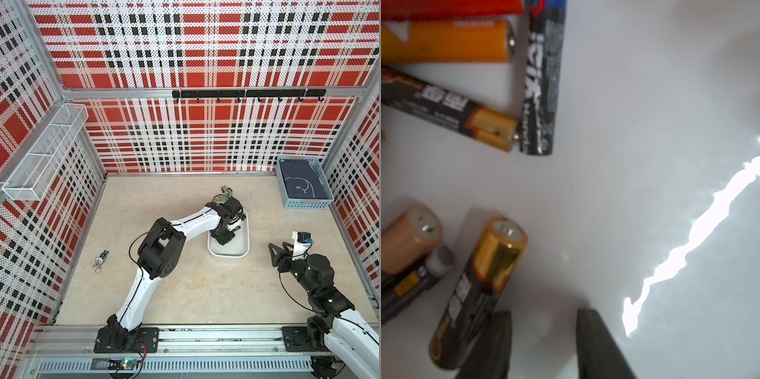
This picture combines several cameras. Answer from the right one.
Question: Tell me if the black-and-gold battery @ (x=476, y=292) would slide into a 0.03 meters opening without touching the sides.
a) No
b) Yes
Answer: b

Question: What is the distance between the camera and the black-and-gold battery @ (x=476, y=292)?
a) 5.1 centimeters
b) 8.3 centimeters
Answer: b

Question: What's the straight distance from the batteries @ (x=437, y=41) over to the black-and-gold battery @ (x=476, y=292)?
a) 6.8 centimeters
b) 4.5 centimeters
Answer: a

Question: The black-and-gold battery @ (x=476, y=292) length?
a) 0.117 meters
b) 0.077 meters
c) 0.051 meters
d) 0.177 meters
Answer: c

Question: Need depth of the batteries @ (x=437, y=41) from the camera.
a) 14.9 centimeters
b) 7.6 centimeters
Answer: b

